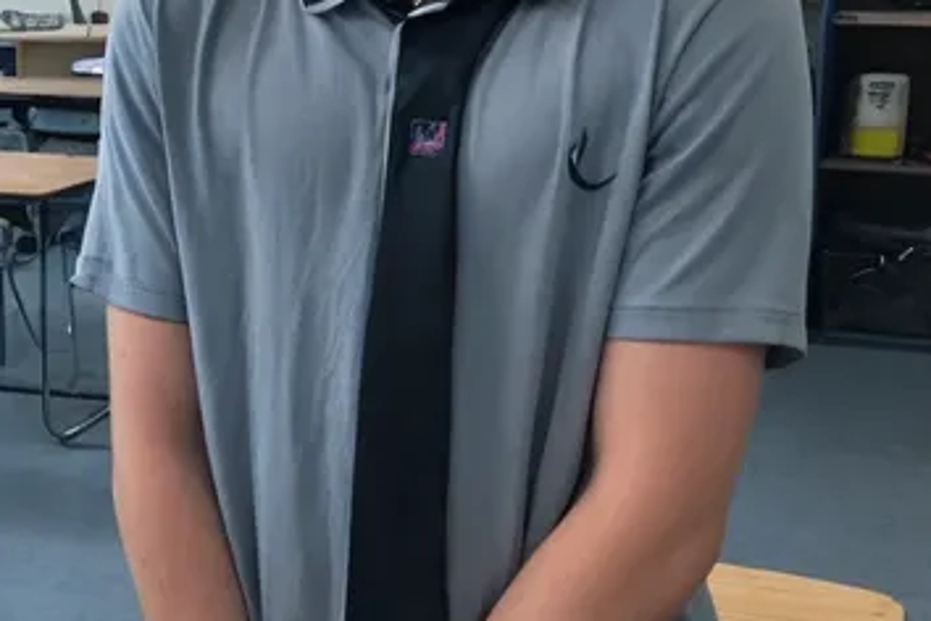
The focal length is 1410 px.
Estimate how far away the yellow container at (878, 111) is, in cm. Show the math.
Opposite edges: (878, 73), (878, 161)
True size ~ 28.4 cm
Size in pixels = 161 - 73 = 88 px
Distance from the camera = focal length * true size / size in pixels = 1410 * 28.4 / 88 = 455.0 cm
